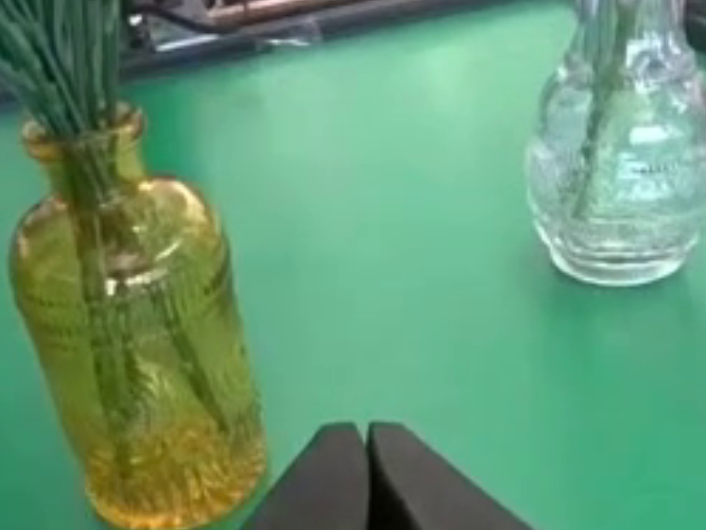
the point at (486, 282) distance from lens:
38.9 cm
estimated 3D distance, the point at (7, 364) to the point at (449, 157):
25.5 cm
point-to-point distance the point at (361, 401)–the point at (642, 171):
13.8 cm
3D dist the point at (477, 403) to the point at (284, 318):
9.5 cm
the point at (361, 401) depth from viewpoint:
32.7 cm
nearest pick (the point at (477, 403), the point at (449, 157)):
The point at (477, 403)
